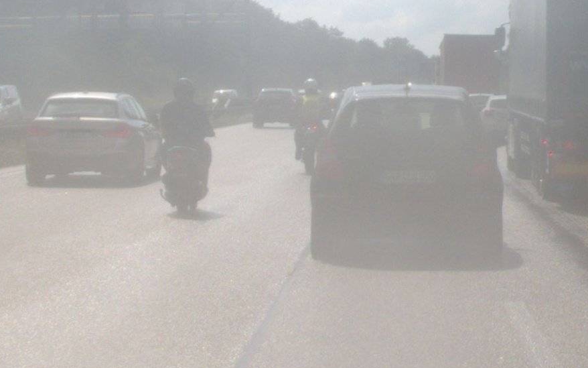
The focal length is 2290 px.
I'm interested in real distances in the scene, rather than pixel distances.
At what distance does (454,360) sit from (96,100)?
2349 cm

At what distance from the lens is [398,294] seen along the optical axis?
1701cm

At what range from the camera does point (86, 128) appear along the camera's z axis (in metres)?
36.0

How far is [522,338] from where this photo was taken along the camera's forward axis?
543 inches

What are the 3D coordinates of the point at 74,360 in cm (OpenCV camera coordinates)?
(-122, 98, 1290)

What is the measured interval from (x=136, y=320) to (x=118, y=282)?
2.86m

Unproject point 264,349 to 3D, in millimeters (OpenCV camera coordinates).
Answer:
(-169, 955, 13410)

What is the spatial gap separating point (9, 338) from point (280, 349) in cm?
179

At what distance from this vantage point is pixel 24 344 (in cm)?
1353

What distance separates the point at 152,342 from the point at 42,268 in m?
5.63

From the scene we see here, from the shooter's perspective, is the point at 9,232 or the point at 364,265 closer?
the point at 364,265

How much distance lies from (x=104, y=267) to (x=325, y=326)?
197 inches

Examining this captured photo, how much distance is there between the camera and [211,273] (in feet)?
62.1

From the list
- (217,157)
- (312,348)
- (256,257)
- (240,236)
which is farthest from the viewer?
(217,157)

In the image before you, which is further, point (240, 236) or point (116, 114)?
point (116, 114)

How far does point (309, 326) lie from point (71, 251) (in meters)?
6.72

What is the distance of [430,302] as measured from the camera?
1647 centimetres

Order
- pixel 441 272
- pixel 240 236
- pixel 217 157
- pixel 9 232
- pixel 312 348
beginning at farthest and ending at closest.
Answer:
pixel 217 157 → pixel 9 232 → pixel 240 236 → pixel 441 272 → pixel 312 348

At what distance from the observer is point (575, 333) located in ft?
47.3

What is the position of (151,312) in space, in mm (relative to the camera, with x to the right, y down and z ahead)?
(-969, 865, 15732)

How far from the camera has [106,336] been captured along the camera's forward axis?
14.2 metres

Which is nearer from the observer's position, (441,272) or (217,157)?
(441,272)

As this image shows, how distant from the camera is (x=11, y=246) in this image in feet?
73.7
